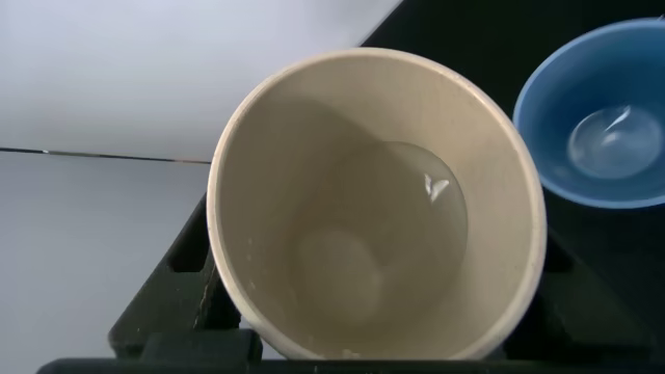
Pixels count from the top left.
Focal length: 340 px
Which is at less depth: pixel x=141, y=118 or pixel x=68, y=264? pixel x=68, y=264
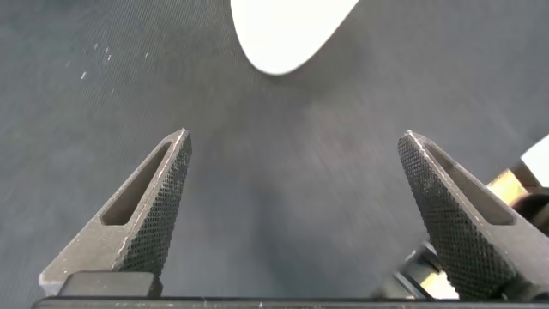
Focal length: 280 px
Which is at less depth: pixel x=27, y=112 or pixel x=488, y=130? pixel x=27, y=112
